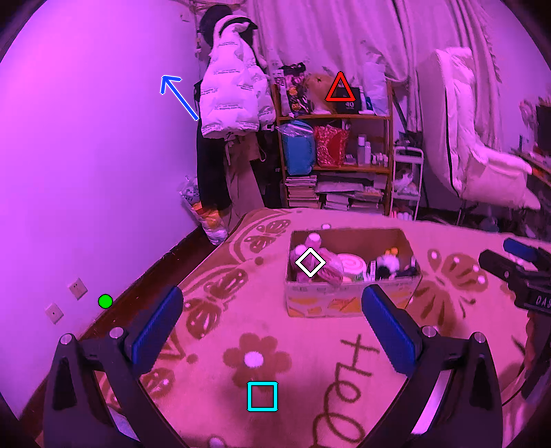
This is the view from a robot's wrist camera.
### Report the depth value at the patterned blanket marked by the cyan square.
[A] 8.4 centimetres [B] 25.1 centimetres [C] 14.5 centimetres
B

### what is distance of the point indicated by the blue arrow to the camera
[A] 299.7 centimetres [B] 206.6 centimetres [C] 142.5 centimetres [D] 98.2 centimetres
D

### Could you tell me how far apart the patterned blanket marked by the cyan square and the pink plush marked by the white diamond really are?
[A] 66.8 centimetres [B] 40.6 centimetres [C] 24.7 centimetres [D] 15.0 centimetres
C

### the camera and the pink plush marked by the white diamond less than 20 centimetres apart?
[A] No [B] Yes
A

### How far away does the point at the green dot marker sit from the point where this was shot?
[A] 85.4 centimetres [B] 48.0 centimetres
A

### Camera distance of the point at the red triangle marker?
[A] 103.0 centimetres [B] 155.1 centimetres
A

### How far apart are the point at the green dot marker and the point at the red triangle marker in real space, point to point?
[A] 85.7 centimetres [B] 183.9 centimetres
B

